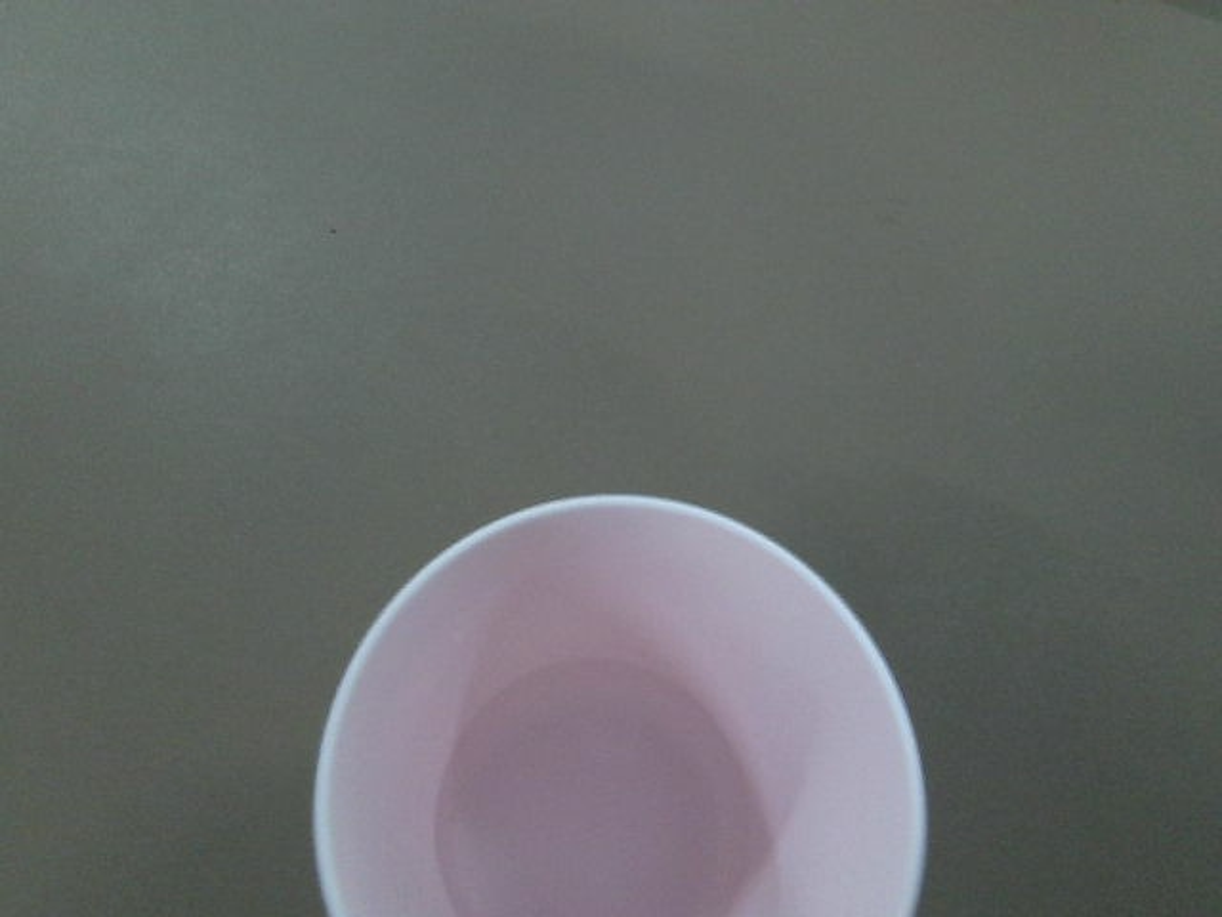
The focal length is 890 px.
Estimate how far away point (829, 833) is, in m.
0.135
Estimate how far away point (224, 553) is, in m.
0.204
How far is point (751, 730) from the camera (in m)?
0.168
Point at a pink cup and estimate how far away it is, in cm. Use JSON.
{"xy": [613, 711], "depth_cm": 19.0}
